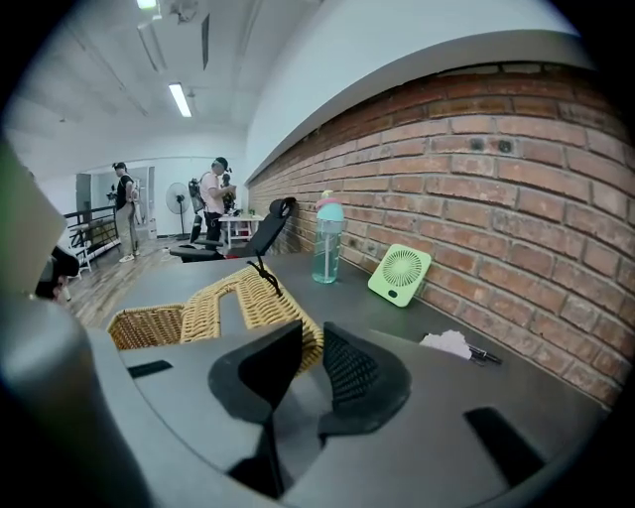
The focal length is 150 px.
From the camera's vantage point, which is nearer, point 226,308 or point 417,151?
point 226,308

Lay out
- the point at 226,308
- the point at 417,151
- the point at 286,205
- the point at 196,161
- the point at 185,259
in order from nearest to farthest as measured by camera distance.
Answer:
the point at 226,308, the point at 417,151, the point at 185,259, the point at 286,205, the point at 196,161

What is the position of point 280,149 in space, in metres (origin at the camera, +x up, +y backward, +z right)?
(0.854, -1.114, -0.309)

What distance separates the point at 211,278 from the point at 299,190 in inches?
33.61

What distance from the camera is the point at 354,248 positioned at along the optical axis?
62.8 centimetres

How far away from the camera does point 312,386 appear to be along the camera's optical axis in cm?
16.9

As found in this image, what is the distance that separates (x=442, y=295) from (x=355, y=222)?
41.0 cm

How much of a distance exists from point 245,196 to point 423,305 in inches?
176.98

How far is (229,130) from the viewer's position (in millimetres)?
3051

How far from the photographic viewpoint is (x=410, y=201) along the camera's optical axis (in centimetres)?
40.3

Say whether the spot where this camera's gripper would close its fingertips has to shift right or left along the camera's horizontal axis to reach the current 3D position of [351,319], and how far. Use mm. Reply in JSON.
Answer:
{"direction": "right", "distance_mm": 85}

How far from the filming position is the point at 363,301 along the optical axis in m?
0.38

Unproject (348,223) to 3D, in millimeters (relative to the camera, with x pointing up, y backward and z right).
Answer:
(115, -647, 141)

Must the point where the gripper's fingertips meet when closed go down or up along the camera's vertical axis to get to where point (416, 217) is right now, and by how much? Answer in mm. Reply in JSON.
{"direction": "up", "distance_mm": 148}

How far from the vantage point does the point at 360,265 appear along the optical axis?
603 millimetres

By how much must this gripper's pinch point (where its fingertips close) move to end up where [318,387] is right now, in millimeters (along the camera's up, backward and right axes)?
(-142, -61, 10)

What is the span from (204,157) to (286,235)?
3.87 m

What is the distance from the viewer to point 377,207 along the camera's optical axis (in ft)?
1.68

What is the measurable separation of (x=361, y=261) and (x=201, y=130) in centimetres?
496.6

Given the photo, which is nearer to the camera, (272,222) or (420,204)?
(420,204)

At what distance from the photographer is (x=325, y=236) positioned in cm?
42.4

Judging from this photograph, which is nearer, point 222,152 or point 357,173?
point 357,173

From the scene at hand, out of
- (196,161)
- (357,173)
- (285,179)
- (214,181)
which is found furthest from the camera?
(196,161)

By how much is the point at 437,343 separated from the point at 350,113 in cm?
85.6

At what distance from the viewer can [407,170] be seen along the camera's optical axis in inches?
15.52

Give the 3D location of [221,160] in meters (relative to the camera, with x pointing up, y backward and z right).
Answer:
(1.231, -1.673, -1.304)

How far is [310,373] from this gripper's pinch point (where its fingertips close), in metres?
0.16
